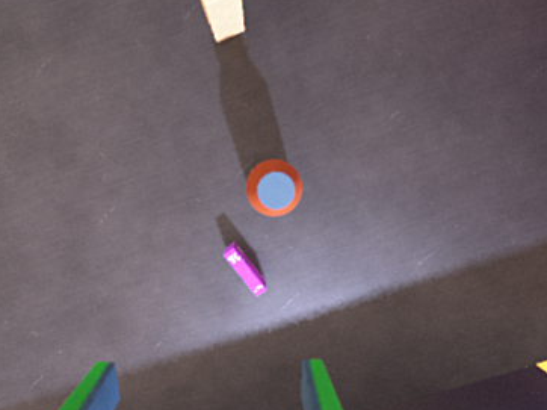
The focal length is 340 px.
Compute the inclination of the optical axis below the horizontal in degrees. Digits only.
83
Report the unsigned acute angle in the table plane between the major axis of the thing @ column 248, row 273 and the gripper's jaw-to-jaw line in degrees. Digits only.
53
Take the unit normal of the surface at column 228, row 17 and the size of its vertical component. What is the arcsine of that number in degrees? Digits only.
0
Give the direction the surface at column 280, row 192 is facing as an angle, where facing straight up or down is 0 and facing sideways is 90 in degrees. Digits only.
0
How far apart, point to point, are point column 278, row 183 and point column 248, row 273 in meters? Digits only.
0.14
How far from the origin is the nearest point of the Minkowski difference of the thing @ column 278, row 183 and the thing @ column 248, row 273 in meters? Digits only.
0.05
